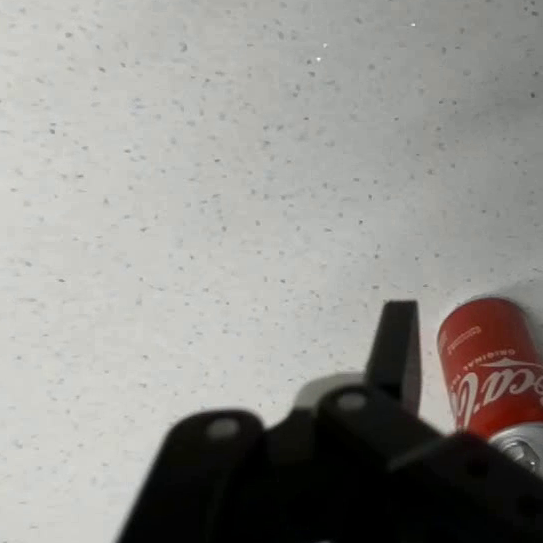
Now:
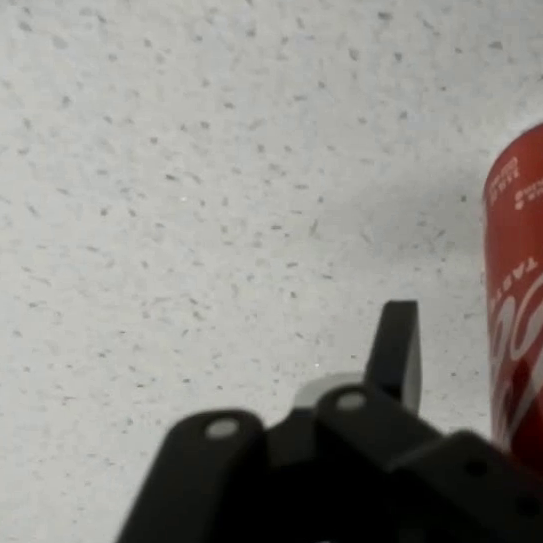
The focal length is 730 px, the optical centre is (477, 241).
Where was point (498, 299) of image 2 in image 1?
[451, 394]
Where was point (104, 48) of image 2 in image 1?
[258, 331]
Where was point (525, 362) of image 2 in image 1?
[462, 416]
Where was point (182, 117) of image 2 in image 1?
[293, 351]
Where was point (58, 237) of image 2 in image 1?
hidden
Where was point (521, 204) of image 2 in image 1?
[452, 351]
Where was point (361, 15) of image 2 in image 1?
[365, 289]
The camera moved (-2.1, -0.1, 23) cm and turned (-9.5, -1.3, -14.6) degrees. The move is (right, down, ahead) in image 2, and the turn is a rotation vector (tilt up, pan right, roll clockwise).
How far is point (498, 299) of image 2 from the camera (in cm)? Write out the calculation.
Same point in image 1: (451, 394)
Lens distortion: small
Without the rotation = (451, 394) rotated by (9.5, 1.3, 14.6) degrees = (446, 263)
Parallax in x = 446 - 498 = -52 px
Pixels from centre = 446 - 477 = -31 px
Depth = (focal length * move right - pixels from centre * move ahead) / parallax = (730 * (-2.1) - (-31) * 23) / (-52) = (-1533 - (-713)) / (-52) = -820 / (-52) = 15.8 cm
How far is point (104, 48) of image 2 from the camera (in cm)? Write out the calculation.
Same point in image 1: (258, 331)
Lens distortion: small
Without the rotation = (258, 331) rotated by (9.5, 1.3, 14.6) degrees = (276, 155)
Parallax in x = 276 - 104 = 172 px
Pixels from centre = 276 - 477 = -201 px
Depth = (focal length * move right - pixels from centre * move ahead) / parallax = (730 * (-2.1) - (-201) * 23) / 172 = (-1533 - (-4623)) / 172 = 3090 / 172 = 18.0 cm
